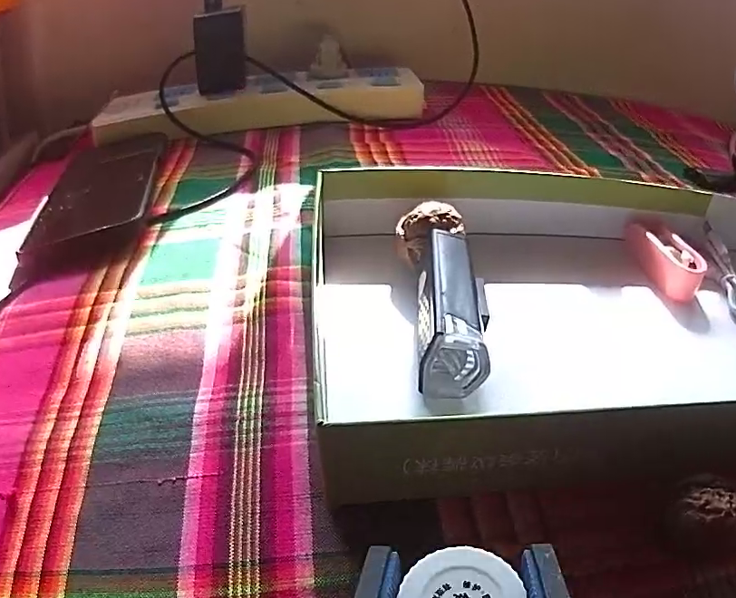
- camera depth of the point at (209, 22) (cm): 37.5
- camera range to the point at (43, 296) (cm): 24.0
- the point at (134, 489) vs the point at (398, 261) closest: point at (134, 489)
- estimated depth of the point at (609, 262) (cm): 25.5
